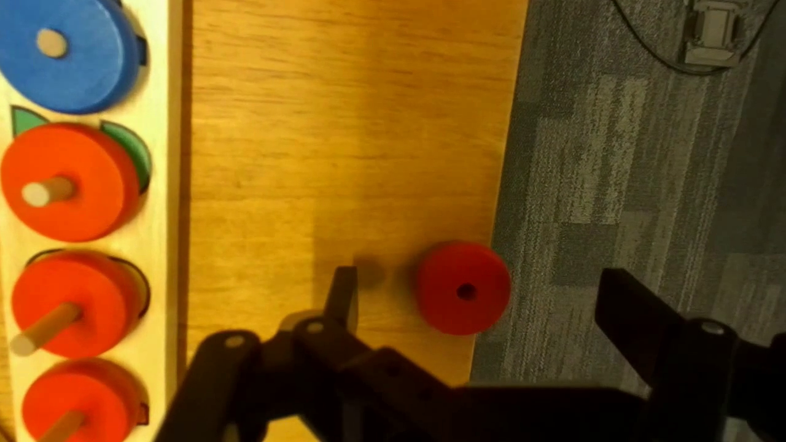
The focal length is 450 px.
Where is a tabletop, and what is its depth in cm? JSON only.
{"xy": [344, 153], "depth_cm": 16.1}
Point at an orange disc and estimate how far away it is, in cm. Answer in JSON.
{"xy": [454, 275], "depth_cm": 16.6}
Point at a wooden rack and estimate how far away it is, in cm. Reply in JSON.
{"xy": [150, 237], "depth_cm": 15.2}
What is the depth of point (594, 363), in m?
1.237
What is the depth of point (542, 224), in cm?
111.1
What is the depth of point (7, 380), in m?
0.176
